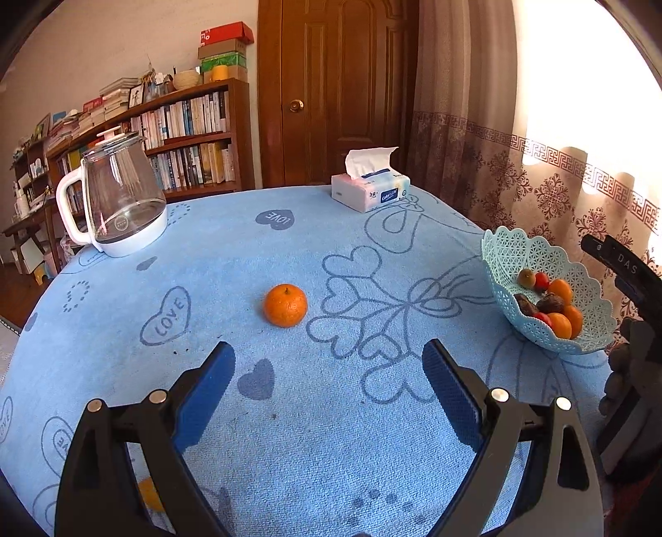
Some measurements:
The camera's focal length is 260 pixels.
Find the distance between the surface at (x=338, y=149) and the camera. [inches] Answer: 49.4 inches.
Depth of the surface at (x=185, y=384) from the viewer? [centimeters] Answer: 7.4 centimeters.
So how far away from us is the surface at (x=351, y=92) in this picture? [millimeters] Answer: 1072 millimeters.
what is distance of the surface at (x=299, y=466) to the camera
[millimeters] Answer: 129 millimeters.
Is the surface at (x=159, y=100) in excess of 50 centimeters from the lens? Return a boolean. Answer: True
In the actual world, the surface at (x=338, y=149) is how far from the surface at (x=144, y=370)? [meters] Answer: 1.332 meters.
